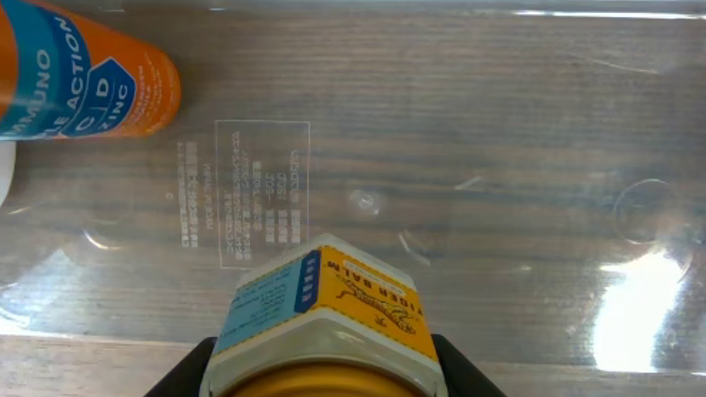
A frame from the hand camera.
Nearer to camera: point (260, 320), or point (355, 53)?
point (260, 320)
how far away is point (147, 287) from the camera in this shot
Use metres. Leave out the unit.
0.157
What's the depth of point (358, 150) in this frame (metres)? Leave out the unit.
0.146
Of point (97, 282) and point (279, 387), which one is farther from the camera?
point (97, 282)
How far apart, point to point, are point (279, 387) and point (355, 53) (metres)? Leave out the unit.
0.102
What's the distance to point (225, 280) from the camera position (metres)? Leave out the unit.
0.156
